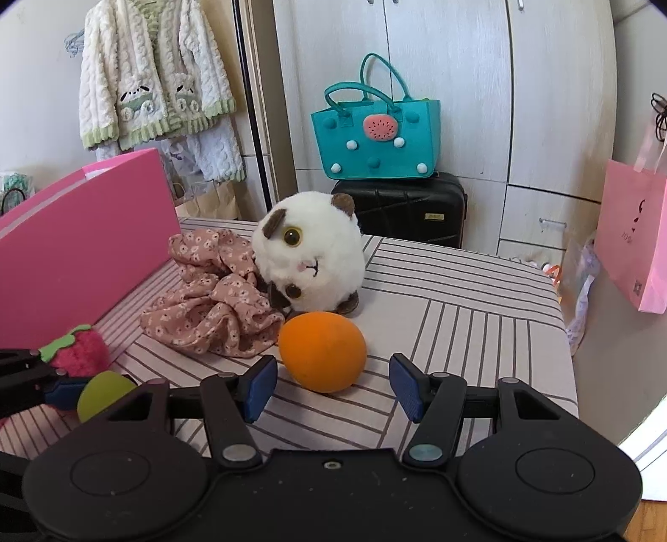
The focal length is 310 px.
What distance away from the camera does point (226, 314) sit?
17.1 cm

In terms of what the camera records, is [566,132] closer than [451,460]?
No

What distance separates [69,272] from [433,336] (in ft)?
0.893

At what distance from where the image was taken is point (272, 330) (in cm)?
18.4

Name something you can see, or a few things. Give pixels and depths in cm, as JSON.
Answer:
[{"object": "black suitcase", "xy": [411, 209], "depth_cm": 76.4}, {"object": "orange sponge", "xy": [323, 350], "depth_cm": 14.0}, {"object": "teal bag", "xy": [377, 137], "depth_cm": 72.0}, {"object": "white plush animal", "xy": [310, 254], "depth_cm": 16.9}]

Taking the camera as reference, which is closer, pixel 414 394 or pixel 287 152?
pixel 414 394

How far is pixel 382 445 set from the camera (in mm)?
127

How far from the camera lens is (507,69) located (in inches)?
25.35

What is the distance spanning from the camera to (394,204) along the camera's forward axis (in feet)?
2.530

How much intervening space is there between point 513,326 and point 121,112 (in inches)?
43.68

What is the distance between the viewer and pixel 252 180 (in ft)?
4.211

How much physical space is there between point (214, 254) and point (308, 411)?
11.6 cm

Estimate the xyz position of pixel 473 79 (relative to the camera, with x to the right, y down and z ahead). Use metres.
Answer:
(0.390, -0.541, 0.703)

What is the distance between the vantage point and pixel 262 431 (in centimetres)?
13.7

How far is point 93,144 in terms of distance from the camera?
702 mm

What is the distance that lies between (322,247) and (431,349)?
85 millimetres

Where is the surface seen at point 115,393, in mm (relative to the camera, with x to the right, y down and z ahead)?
(-109, 59, 121)
